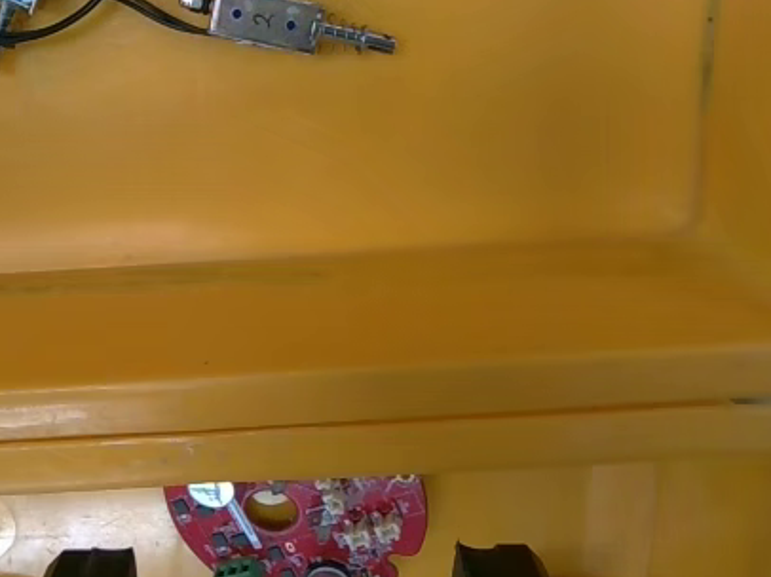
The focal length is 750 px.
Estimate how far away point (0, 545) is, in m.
0.27
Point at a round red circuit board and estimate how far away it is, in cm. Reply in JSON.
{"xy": [361, 526], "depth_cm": 25.0}
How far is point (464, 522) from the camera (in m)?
0.27
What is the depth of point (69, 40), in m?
0.22
